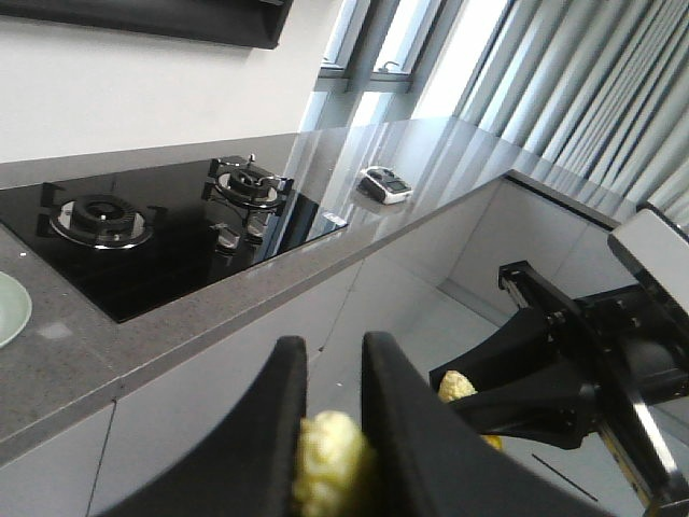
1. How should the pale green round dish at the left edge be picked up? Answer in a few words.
Gently, by its rim.
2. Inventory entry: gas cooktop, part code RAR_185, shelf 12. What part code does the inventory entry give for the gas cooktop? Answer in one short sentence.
The cooktop's part code is RAR_185.
3. quick q: the spot seen at <331, 465> farther from cam than the point at <196, 121>? Reply YES or NO.
NO
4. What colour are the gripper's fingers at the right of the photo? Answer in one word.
Black
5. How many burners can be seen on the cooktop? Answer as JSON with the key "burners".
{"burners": 2}
